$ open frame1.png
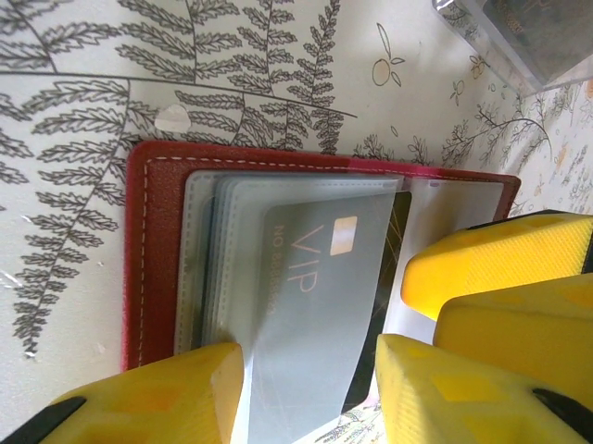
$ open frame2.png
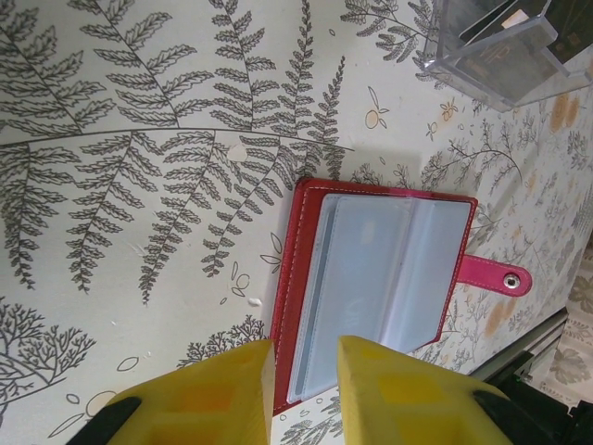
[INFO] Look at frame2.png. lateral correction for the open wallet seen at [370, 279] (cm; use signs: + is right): +3.2
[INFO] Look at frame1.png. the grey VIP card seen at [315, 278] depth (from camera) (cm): 11.0
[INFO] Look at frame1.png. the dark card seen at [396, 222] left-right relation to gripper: right
